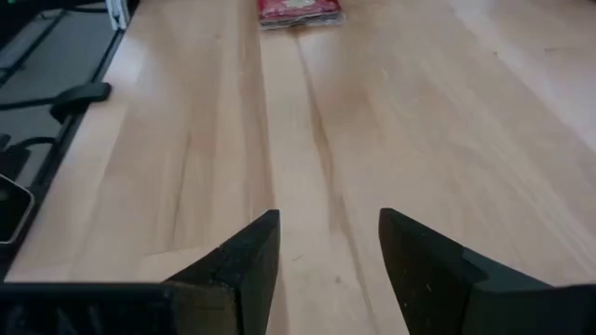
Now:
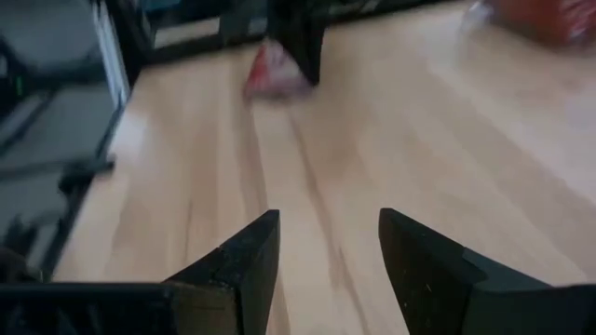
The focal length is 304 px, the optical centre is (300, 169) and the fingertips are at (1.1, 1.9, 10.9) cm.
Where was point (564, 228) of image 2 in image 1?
[582, 194]
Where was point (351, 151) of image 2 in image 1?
[363, 95]
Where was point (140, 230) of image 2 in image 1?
[134, 161]
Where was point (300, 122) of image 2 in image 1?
[310, 58]
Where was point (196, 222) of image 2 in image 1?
[192, 158]
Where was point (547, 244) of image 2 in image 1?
[561, 208]
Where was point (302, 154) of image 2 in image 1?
[309, 92]
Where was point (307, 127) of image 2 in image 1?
[318, 64]
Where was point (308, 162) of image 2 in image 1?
[316, 101]
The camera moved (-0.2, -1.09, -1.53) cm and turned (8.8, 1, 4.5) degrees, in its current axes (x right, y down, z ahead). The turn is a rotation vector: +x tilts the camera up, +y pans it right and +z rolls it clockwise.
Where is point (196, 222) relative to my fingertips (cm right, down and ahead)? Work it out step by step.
Match in image 1: (192, 158)
Lens distortion: small, but the parallax is too slight for a reliable depth
Estimated depth: about 26.2 cm
Right of the camera = (x - centre x) * depth / focal length = (196 - 300) * 26.2 / 304 = -9.0 cm
Down from the camera = (y - centre y) * depth / focal length = (222 - 169) * 26.2 / 304 = 4.6 cm
From the fingertips = (right, down, depth) - fingertips = (-9.0, 4.6, 26.2) - (1.1, 1.9, 10.9) = (-10.1, 2.7, 15.3) cm
Between the fingers? no
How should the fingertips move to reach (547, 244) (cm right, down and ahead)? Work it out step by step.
Match in image 1: (561, 208)
Lens distortion: small
With the camera's turn undone = (561, 208) rotated by (-8.8, -1, -4.5) degrees = (563, 235)
Parallax in x = 563 - 547 = 16 px
Pixels from centre = 563 - 300 = 263 px
Depth = (focal length * move right - pixels from centre * move ahead) / parallax = (304 * (-0.2) - 263 * (-1.53)) / 16 = (-60.8 - (-402.39)) / 16 = 341.59 / 16 = 21.3 cm
Right of the camera: about 17.5 cm
Down from the camera: about 5.3 cm
From the fingertips = (right, down, depth) - fingertips = (17.5, 5.3, 21.3) - (1.1, 1.9, 10.9) = (16.4, 3.4, 10.4) cm
Between the fingers? no
